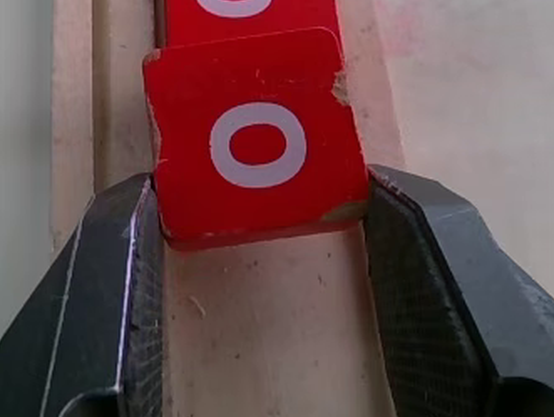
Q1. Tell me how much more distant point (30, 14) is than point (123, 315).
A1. 55 millimetres

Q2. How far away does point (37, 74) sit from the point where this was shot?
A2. 117 millimetres

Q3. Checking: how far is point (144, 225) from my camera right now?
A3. 82 millimetres

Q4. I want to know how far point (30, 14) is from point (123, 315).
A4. 80 millimetres

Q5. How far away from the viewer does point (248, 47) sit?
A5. 95 millimetres

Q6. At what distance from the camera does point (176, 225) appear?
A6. 89 millimetres

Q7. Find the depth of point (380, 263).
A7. 92 millimetres

